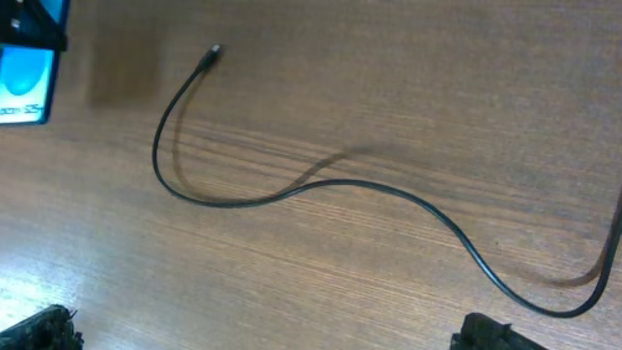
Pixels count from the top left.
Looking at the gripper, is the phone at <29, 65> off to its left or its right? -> Left, no doubt.
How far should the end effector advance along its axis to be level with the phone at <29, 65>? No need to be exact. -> 31 cm from the fingertips.
